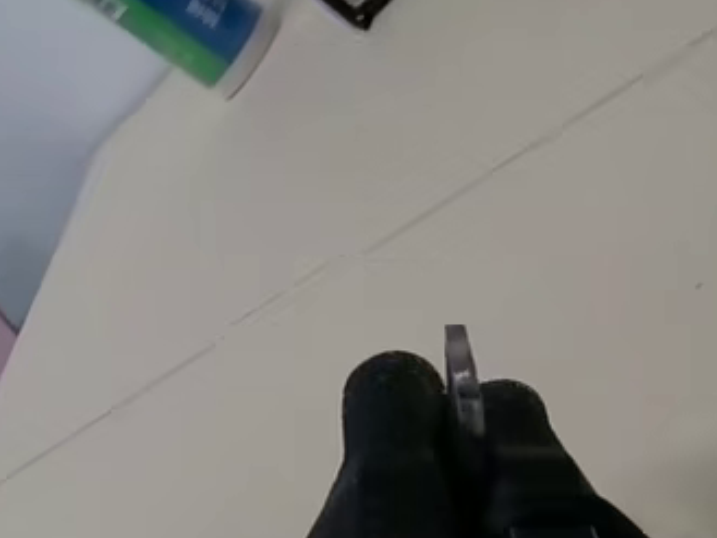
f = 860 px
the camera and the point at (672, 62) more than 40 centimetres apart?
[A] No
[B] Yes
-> A
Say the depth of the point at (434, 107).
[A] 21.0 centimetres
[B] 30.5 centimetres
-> B
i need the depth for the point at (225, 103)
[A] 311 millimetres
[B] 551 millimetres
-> B
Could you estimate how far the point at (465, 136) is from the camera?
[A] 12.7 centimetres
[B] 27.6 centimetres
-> B
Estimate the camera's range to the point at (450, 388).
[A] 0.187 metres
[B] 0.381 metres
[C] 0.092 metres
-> C
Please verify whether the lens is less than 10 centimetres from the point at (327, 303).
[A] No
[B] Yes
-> A
